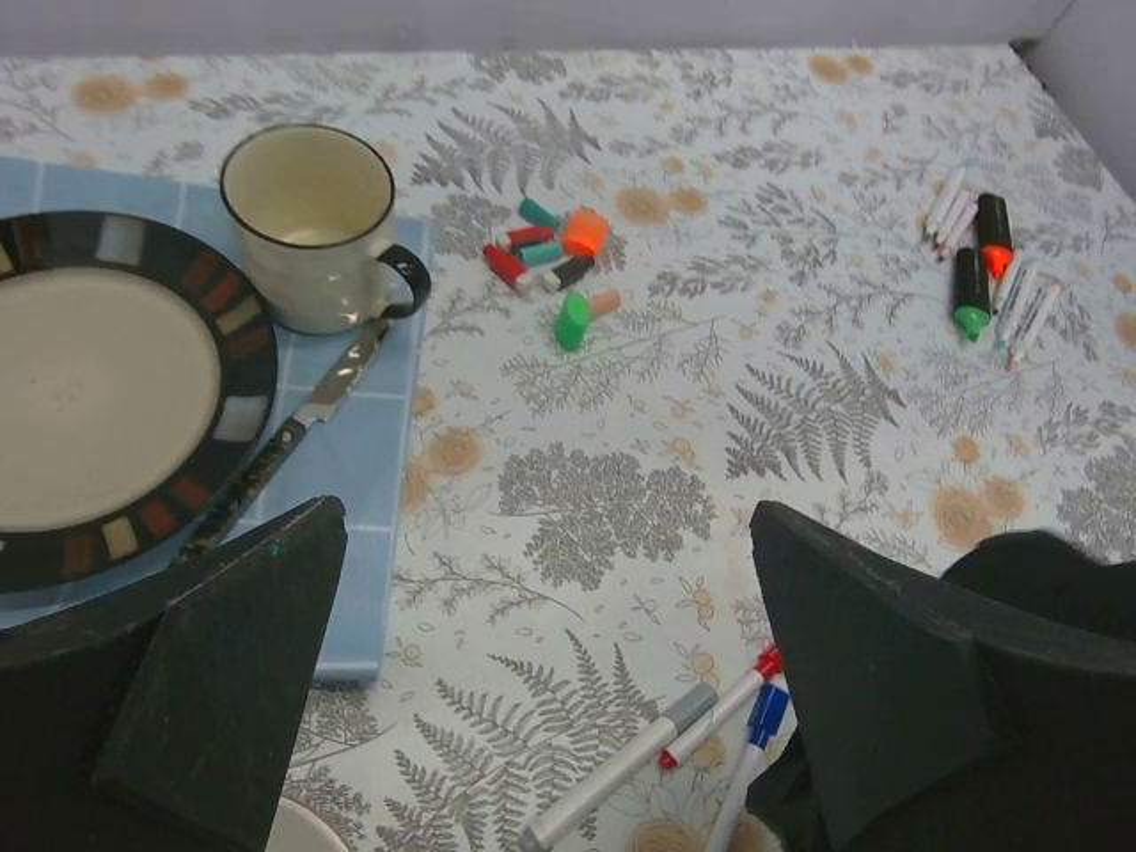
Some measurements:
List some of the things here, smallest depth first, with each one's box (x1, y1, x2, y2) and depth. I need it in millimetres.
white marker: [518, 683, 717, 852], 331 mm
red marker: [660, 646, 783, 770], 376 mm
plate: [0, 211, 277, 593], 382 mm
blue placemat: [0, 158, 430, 680], 394 mm
white mug: [220, 124, 431, 334], 400 mm
knife: [170, 318, 390, 566], 411 mm
green marker cap: [554, 291, 591, 351], 434 mm
red marker: [483, 245, 525, 289], 465 mm
orange marker cap: [588, 289, 621, 320], 470 mm
orange marker cap: [561, 208, 609, 257], 486 mm
green marker cap: [953, 305, 990, 343], 520 mm
white marker: [996, 264, 1038, 348], 539 mm
white marker: [1008, 282, 1063, 371], 548 mm
orange marker cap: [982, 245, 1014, 280], 559 mm
white marker: [923, 167, 966, 240], 583 mm

